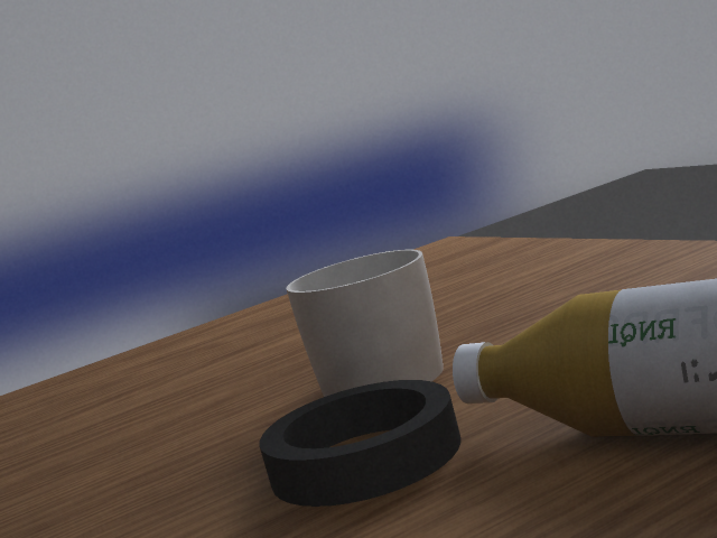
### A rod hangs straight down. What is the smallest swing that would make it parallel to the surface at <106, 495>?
90°.

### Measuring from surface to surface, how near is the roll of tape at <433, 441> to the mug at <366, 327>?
0.037 metres.

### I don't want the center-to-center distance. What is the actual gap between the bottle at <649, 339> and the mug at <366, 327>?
0.091 metres.

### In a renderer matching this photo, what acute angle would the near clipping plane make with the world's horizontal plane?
80°.

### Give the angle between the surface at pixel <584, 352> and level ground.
61°.

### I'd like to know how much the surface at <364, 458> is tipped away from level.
90°.

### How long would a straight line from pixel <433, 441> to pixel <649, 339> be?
0.116 metres.

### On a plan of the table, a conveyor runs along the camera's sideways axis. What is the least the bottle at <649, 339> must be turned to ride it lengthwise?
30°.

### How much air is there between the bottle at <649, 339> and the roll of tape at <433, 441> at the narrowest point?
0.007 metres.

